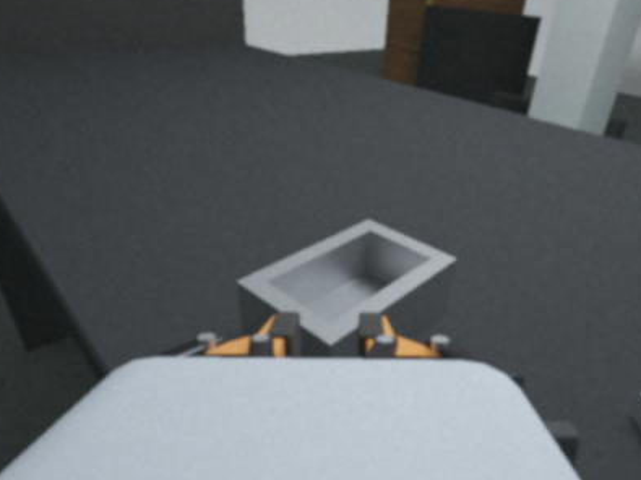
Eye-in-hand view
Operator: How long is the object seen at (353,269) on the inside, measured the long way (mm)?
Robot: 71 mm
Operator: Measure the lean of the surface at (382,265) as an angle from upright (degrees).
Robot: 0 deg
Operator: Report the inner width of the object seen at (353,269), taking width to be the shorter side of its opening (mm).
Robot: 39 mm
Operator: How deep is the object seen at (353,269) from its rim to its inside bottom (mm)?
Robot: 27 mm
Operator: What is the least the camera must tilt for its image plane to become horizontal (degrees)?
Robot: 61 deg
